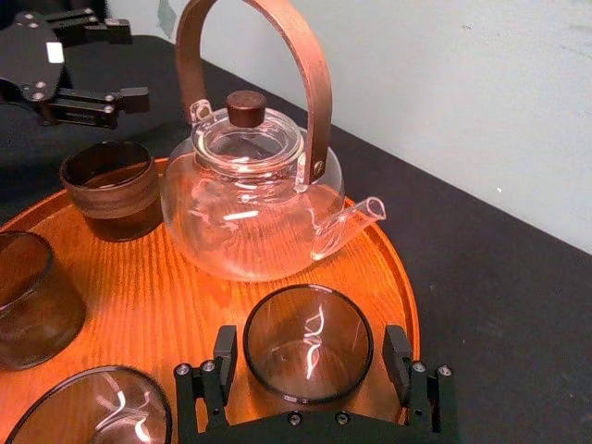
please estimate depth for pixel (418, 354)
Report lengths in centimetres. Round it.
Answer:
Somewhere near 23 centimetres.
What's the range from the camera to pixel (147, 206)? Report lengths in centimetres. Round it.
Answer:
30 centimetres from the camera.
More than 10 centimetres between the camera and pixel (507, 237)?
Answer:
Yes
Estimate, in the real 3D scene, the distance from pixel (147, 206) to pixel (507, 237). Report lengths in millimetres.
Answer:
Just about 318 millimetres.
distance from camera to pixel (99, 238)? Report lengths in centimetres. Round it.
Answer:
31 centimetres, roughly.
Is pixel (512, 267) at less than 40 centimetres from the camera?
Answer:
Yes
